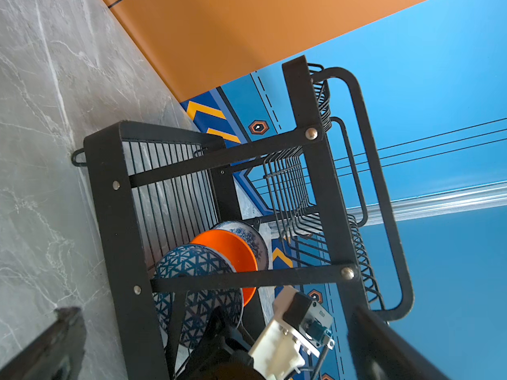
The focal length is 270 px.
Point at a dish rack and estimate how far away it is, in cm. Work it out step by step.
Position in the image: (160, 170)
Endpoints: (107, 270), (388, 193)
Size in the image = √((388 − 107)² + (270 − 193)²) = 291 px
True size ≈ 25.4 cm
Distance = focal length × true size / size in the image = 270 × 25.4 / 291 = 23.6 cm
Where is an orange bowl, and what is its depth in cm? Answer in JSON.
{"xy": [227, 243], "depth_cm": 40.4}
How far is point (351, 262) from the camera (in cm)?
19.3
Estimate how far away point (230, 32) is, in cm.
45.4
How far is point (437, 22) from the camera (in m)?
0.437
